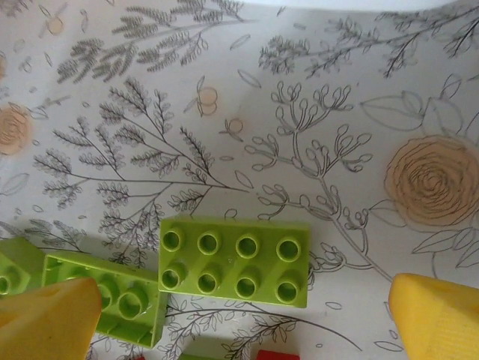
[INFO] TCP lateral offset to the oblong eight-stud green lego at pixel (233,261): 0.4 cm to the left
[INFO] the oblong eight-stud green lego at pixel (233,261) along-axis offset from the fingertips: 2.4 cm
